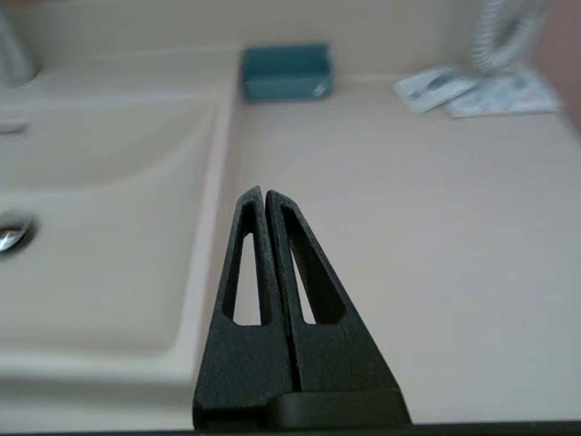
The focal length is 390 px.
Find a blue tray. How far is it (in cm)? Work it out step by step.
Location: (287, 70)
Opposite edges: (285, 46), (288, 99)
Span in the image = sqrt((288 - 285)^2 + (99 - 46)^2) = 53 px
Real span: about 7.1 cm
Depth = focal length * real span / span in the image = 390 * 7.1 / 53 = 52.2 cm
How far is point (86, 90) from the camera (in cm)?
49.8
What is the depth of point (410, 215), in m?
0.40
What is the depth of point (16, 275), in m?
0.46
